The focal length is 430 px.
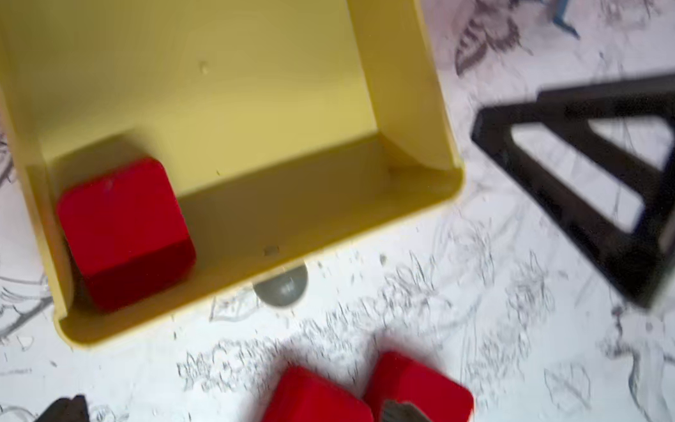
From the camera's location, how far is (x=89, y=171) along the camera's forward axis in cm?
19.5

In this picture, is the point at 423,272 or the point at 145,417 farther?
the point at 423,272

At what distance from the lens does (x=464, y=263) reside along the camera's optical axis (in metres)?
0.309

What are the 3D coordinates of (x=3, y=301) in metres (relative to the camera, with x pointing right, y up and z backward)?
(-0.163, -0.043, -0.183)

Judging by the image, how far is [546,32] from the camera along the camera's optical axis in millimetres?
332

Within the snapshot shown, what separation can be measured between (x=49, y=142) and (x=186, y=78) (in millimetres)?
76

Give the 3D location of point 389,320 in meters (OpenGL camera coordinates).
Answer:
(0.028, -0.063, -0.284)

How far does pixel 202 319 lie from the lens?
0.230 metres

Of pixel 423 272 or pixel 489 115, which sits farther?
pixel 423 272

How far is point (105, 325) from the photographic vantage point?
0.554ft

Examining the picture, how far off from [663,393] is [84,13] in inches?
18.54

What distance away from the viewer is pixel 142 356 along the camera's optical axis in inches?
8.49

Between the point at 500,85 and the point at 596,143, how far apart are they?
0.415ft

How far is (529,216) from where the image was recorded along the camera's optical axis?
13.09 inches

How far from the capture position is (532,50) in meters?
0.327

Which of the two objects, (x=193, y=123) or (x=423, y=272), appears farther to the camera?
(x=423, y=272)

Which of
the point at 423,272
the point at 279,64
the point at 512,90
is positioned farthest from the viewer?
the point at 512,90

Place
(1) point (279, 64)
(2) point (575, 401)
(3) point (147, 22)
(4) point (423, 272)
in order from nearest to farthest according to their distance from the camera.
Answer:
1. (3) point (147, 22)
2. (1) point (279, 64)
3. (4) point (423, 272)
4. (2) point (575, 401)

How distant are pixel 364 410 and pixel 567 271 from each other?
0.185 m

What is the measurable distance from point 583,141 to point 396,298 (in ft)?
0.430

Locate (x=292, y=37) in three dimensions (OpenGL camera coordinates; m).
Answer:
(-0.027, 0.094, -0.243)

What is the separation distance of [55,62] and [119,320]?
0.403 feet

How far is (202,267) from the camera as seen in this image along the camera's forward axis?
0.707 ft
